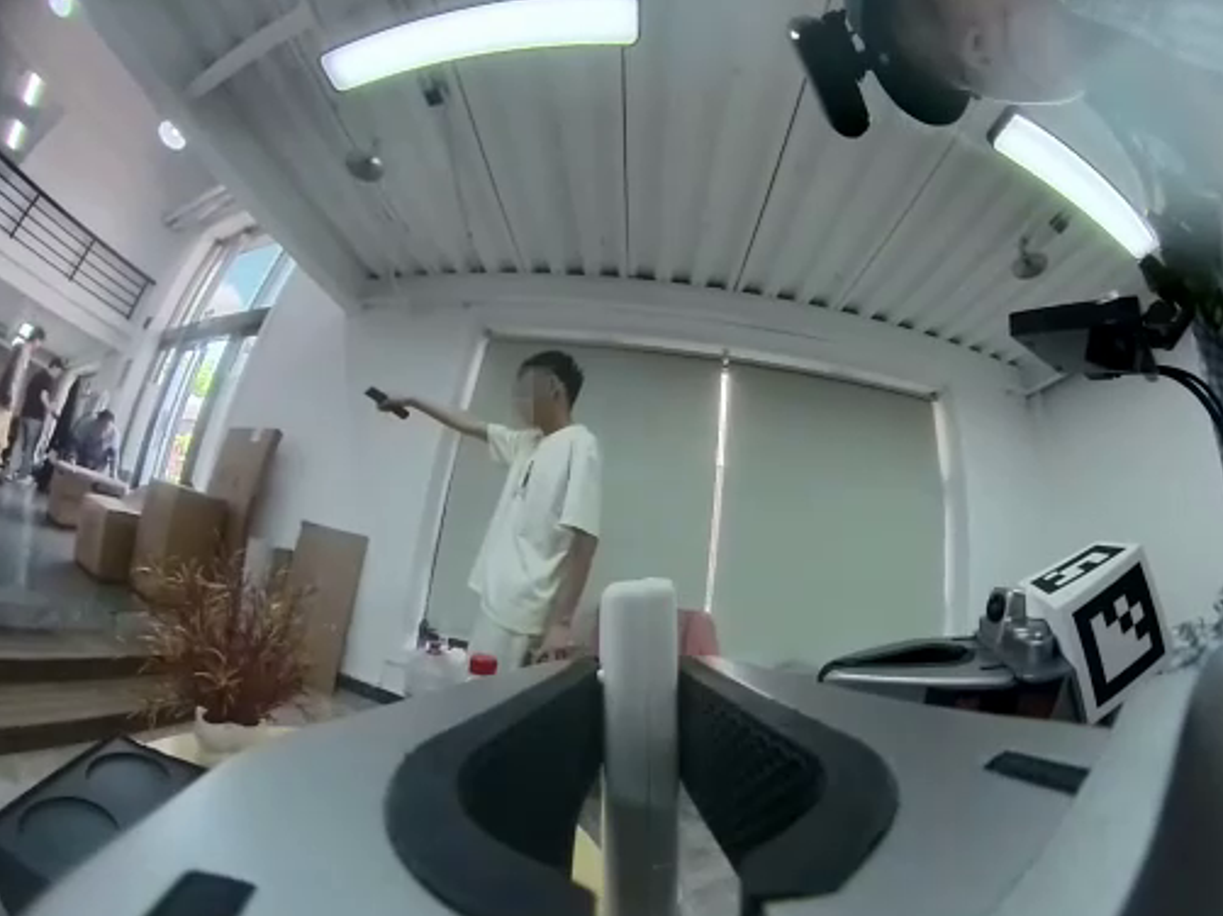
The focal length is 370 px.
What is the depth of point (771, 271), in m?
2.048
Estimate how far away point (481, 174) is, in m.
1.532
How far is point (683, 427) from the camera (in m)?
2.374
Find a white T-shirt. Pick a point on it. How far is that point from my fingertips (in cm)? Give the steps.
Where the fingertips would meet: at (660, 650), depth ~ 11.0 cm
White T-shirt: at (549, 500), depth ~ 110.3 cm
Ahead = object depth - fingertip depth = 110.3 - 11.0 = 99.3 cm
Right of the fingertips ~ -26.8 cm
Down from the fingertips ~ 0.7 cm
Straight-line distance = sqrt(ahead**2 + right**2 + down**2) = sqrt(99.3**2 + (-26.8)**2 + 0.7**2) = 102.9 cm
